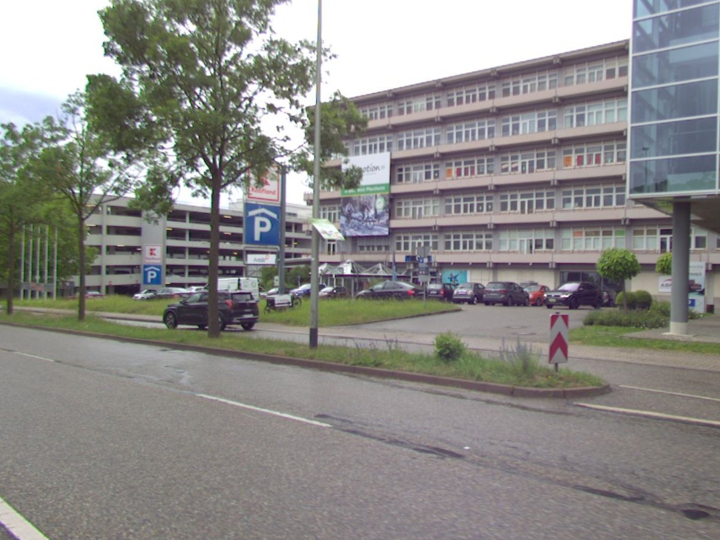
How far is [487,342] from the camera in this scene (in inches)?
717

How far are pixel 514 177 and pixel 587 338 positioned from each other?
48911 millimetres

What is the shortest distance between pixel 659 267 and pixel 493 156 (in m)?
41.6

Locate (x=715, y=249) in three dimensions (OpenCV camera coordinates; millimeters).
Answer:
(32445, -1847, 51335)

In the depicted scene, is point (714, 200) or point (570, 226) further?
point (570, 226)

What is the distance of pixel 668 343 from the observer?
14.8 m

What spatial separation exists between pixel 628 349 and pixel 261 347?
368 inches

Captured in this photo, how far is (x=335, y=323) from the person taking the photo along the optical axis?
2591 cm

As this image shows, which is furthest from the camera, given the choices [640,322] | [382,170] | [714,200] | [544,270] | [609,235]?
[382,170]

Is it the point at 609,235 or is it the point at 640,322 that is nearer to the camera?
the point at 640,322

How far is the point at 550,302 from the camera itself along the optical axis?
34.0 m

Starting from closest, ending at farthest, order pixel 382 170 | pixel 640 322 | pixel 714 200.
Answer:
pixel 714 200, pixel 640 322, pixel 382 170

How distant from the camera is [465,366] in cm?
1004

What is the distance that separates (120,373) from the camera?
11.6 metres

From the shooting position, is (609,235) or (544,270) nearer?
(609,235)

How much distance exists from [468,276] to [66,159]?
52.1 meters

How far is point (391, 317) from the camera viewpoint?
1038 inches

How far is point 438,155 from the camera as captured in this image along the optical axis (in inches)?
2778

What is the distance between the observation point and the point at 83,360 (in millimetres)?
14124

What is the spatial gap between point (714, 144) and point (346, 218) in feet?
215

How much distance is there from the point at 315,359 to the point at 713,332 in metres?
14.1

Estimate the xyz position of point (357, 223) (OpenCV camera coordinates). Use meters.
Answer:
(-0.19, -5.92, 78.57)

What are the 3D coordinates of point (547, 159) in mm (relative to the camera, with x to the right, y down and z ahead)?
(20352, -11645, 62630)
